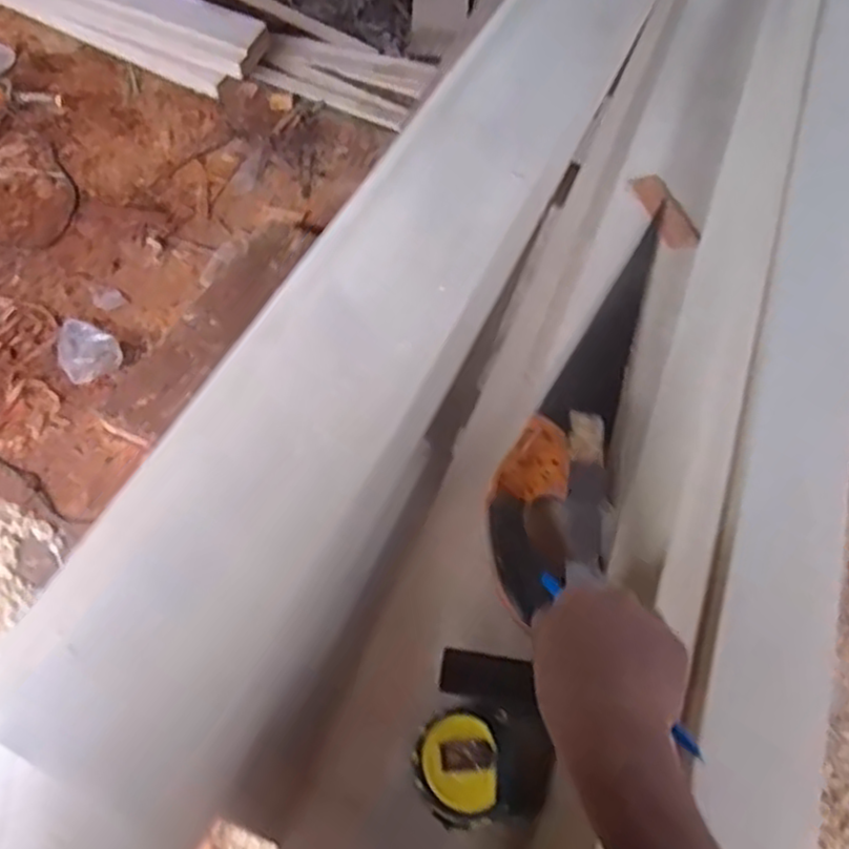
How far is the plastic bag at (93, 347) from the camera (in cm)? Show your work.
Opposite edges: (56, 354), (122, 354)
Physical span ≈ 15.7 cm
Span in the image = 122 - 56 = 66 px
Focal length ≈ 730 px
Depth = focal length * physical span / span in the image = 730 * 15.7 / 66 = 173.7 cm
